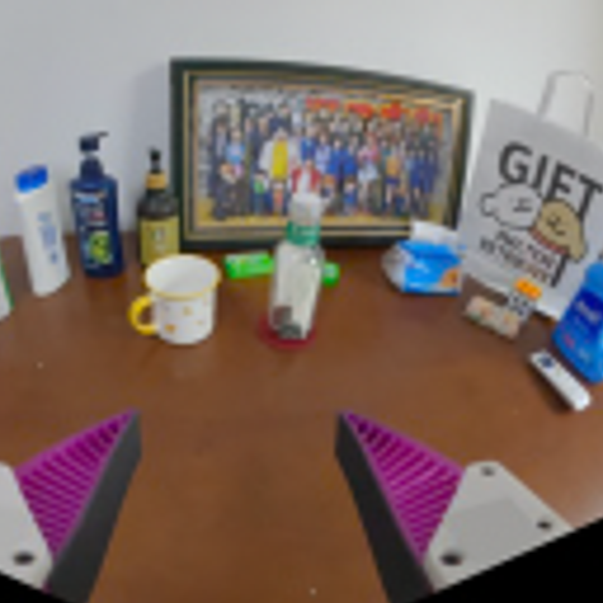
How far back from the lens is the small dark bottle at (162, 209)?
60.0 cm or so.
I'd like the distance from the camera to the printed paper bag at (544, 195).
About 62.8 cm from the camera.
Could you work out the distance between the dark blue bottle at (96, 204) and the green label at (299, 280)?
Best guess: 32.4 cm.
Work out how far the small dark bottle at (162, 209) is from the light blue cup at (426, 261).
They're about 44.8 cm apart.
What distance is the wooden tabletop at (233, 445) from the camera at?
I'd say 42.6 cm.
Please determine how far apart the printed paper bag at (544, 195) and the white bottle at (40, 228) are.
roughly 83.7 cm
If you stretched a string from point (365, 91) straight to the wooden tabletop at (233, 445), how long would it be?
62.6 cm or so.
